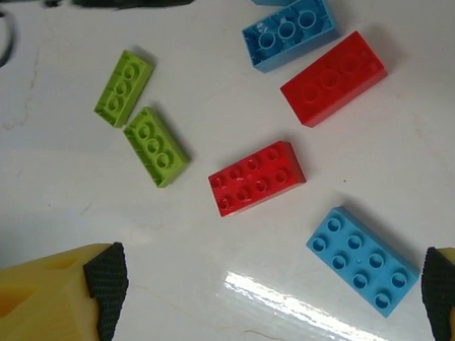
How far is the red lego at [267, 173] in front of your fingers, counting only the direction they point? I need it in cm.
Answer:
approx. 16.1 cm
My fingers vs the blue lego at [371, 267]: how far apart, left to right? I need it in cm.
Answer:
right 5.8 cm
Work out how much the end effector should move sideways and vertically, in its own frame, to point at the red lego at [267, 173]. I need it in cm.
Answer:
left 0.4 cm, down 8.2 cm
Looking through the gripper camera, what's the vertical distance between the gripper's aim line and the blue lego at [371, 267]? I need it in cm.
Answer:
down 11.0 cm
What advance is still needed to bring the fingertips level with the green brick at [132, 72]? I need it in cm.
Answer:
approx. 26.7 cm
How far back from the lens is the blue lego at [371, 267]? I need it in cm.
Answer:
approx. 23.6 cm
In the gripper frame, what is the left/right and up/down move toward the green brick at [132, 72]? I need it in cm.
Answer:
left 12.6 cm, down 4.7 cm
